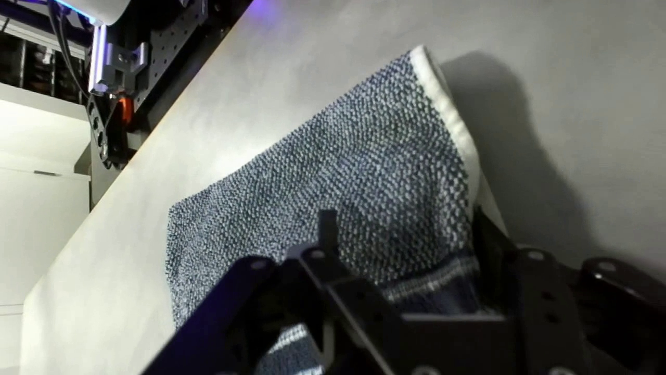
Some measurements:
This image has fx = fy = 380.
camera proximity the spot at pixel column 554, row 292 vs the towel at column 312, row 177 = the spot at pixel column 554, row 292
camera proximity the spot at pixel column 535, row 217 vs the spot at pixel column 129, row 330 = the spot at pixel column 535, row 217
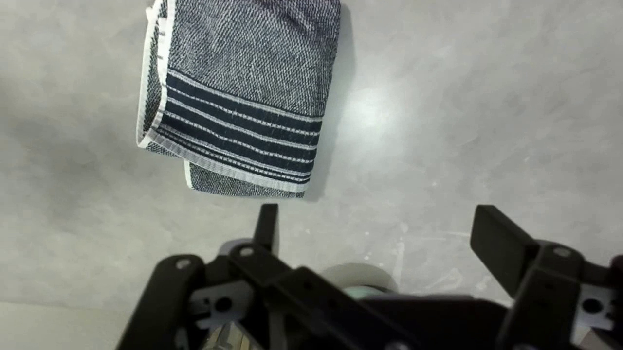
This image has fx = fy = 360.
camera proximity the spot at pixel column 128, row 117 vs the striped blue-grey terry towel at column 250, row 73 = the striped blue-grey terry towel at column 250, row 73
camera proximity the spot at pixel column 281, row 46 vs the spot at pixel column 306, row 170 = the spot at pixel column 281, row 46
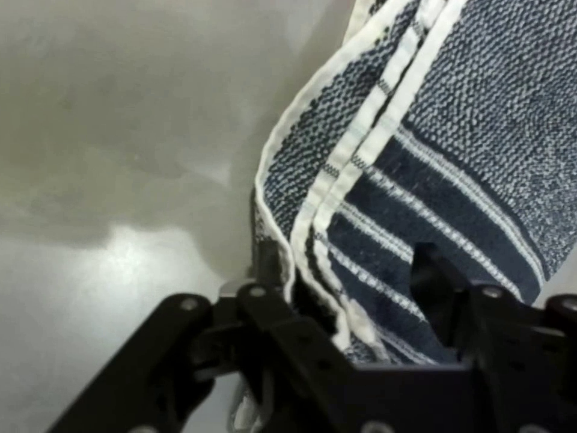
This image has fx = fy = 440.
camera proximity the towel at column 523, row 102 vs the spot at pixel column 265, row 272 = the spot at pixel column 265, row 272
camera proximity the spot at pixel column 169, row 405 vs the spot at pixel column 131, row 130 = the spot at pixel column 169, row 405
